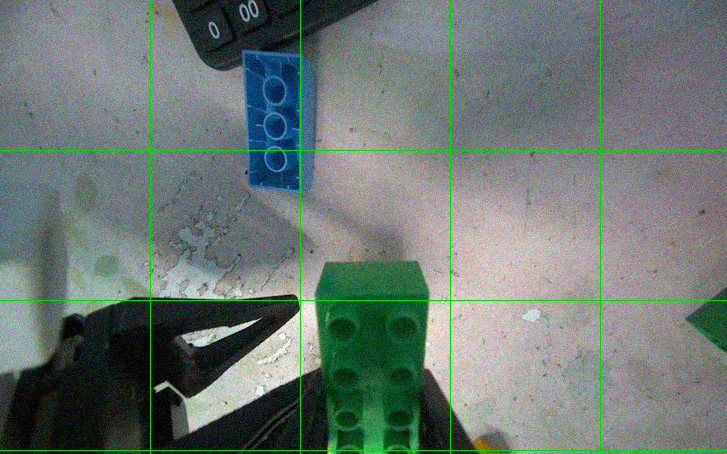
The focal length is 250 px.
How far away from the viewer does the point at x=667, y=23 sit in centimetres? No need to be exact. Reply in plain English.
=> About 13 centimetres from the camera.
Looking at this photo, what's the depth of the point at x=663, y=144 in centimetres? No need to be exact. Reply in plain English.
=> The depth is 14 centimetres.
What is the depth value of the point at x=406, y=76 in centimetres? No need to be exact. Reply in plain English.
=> 15 centimetres.
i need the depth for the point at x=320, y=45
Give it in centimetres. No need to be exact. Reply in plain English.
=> The depth is 15 centimetres.
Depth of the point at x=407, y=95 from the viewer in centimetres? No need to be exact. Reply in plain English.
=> It's roughly 15 centimetres from the lens.
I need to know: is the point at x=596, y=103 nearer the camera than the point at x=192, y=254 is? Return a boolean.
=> True
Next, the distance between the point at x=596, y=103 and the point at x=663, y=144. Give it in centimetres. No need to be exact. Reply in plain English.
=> Somewhere around 4 centimetres.
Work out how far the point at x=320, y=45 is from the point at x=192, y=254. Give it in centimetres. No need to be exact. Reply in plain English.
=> 17 centimetres
